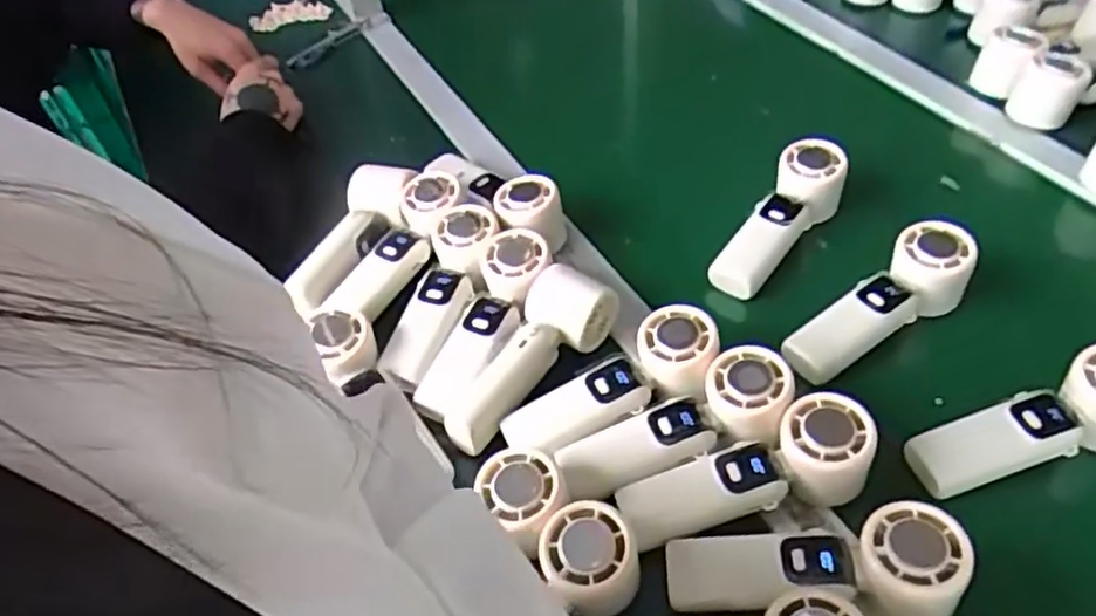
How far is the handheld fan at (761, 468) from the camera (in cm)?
50.5
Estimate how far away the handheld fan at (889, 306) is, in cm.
59.3
